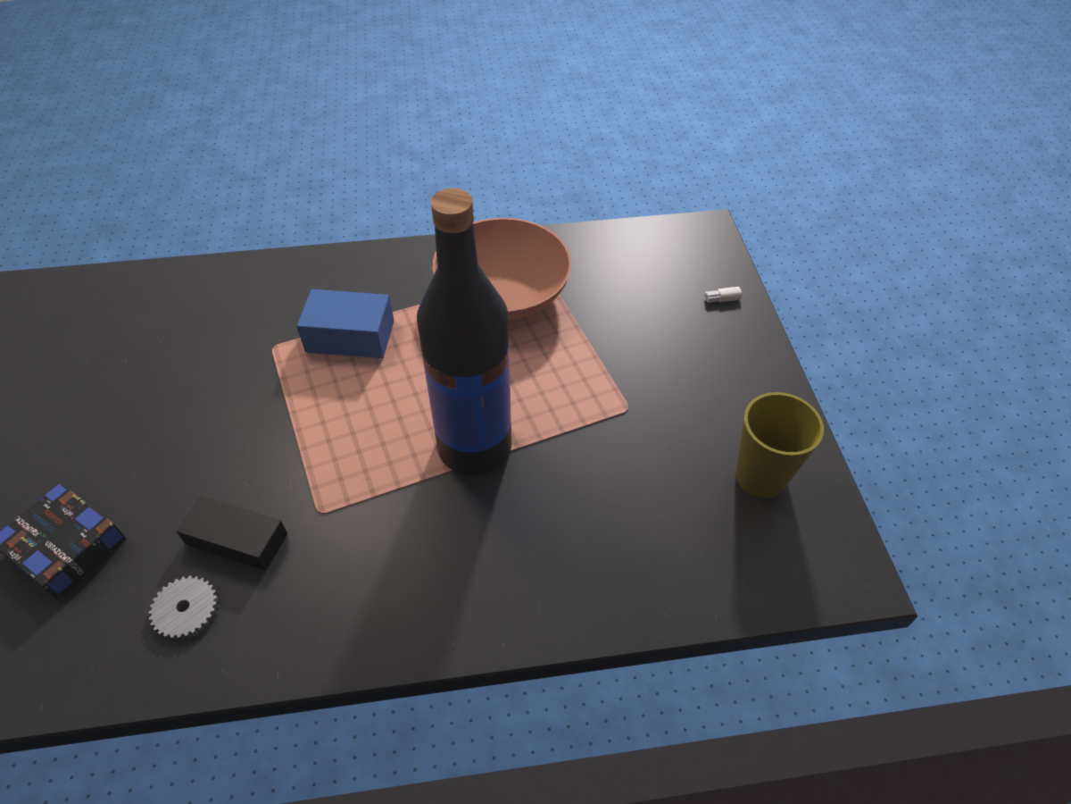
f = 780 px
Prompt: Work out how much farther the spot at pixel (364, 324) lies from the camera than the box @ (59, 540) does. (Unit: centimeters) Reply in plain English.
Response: Close to 14.5 centimeters.

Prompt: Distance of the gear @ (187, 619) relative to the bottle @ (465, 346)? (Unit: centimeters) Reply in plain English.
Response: Straight line: 33.8 centimeters.

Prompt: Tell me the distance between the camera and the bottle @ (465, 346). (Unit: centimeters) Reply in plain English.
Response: Maybe 62.6 centimeters.

